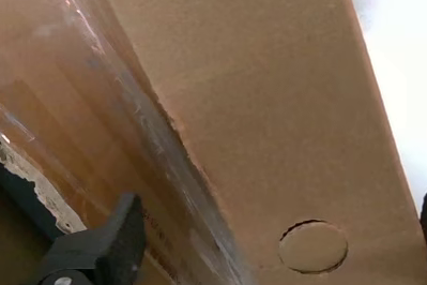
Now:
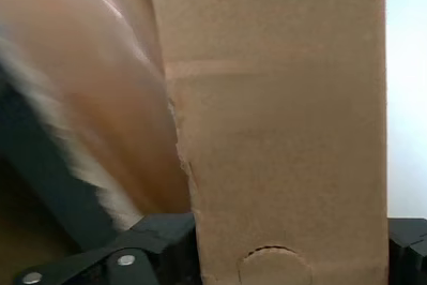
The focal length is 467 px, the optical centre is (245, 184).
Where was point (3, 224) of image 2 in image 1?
out of view
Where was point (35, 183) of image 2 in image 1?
out of view
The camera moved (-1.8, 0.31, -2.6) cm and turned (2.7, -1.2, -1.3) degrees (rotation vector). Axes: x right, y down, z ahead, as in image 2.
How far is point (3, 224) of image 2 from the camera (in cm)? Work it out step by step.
In image 1: out of view, so can't triangulate
Depth by eye ≈ 49.8 cm
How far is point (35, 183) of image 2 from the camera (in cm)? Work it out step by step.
In image 1: out of view, so can't triangulate
Depth by eye ≈ 51.7 cm
